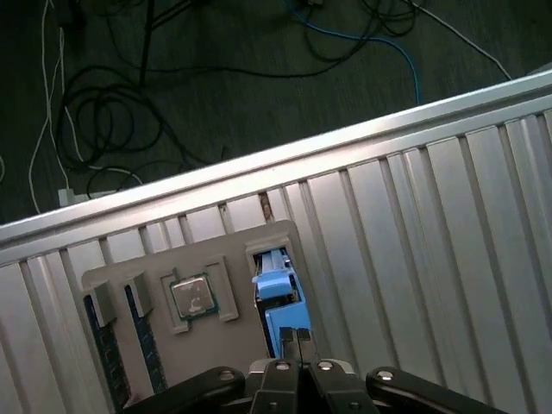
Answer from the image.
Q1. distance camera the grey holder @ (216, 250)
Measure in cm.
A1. 31.8 cm from the camera.

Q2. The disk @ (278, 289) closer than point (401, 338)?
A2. yes

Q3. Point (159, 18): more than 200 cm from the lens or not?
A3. no

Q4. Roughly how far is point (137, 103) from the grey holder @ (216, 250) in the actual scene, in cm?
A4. Roughly 101.2 cm.

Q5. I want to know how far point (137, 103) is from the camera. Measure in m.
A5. The depth is 1.149 m.

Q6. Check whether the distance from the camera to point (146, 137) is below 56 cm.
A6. no

